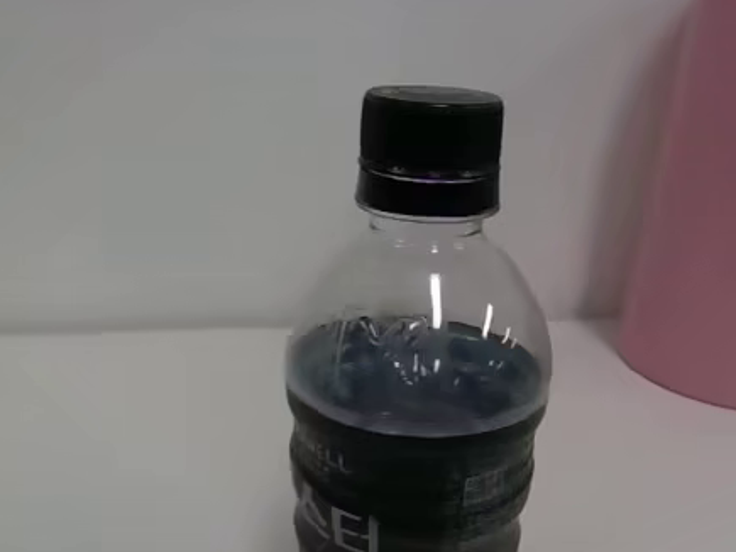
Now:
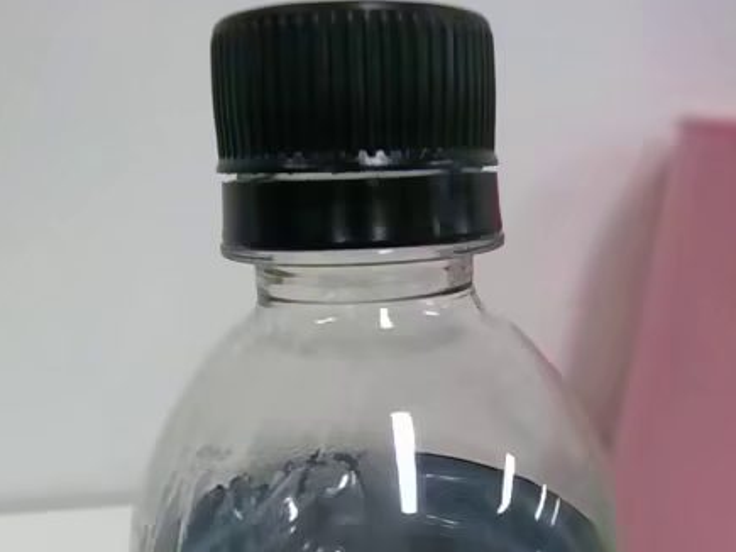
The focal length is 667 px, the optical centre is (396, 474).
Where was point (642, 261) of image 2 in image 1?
[666, 108]
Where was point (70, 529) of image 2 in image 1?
[169, 341]
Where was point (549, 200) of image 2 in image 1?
[586, 47]
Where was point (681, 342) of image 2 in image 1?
[695, 163]
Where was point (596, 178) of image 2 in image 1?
[629, 26]
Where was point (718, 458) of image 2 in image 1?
[722, 264]
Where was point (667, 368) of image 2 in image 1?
[682, 189]
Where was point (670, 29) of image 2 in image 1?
out of view
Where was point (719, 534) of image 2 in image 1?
[720, 334]
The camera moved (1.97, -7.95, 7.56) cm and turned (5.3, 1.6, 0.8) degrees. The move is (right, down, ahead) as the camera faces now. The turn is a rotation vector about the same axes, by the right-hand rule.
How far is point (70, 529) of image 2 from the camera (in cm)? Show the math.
Match in image 1: (169, 341)
Lens distortion: small
With the camera's turn undone = (169, 341) rotated by (-5.3, -1.6, -0.8) degrees = (150, 406)
Disparity in y = 406 - 529 = -123 px
Pixels from centre = 406 - 474 = -68 px
Depth = (focal length · move down - pixels from centre · move ahead) / disparity = (667 · (-7.95) - (-68) · 7.56) / (-123) = (-5302.65 - (-514.08)) / (-123) = -4788.57 / (-123) = 38.9 cm
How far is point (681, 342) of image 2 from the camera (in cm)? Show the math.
Match in image 1: (695, 163)
Lens distortion: small
With the camera's turn undone = (695, 163) rotated by (-5.3, -1.6, -0.8) degrees = (659, 235)
Disparity in y = 235 - 342 = -107 px
Pixels from centre = 235 - 474 = -239 px
Depth = (focal length · move down - pixels from centre · move ahead) / disparity = (667 · (-7.95) - (-239) · 7.56) / (-107) = (-5302.65 - (-1806.84)) / (-107) = -3495.81 / (-107) = 32.7 cm
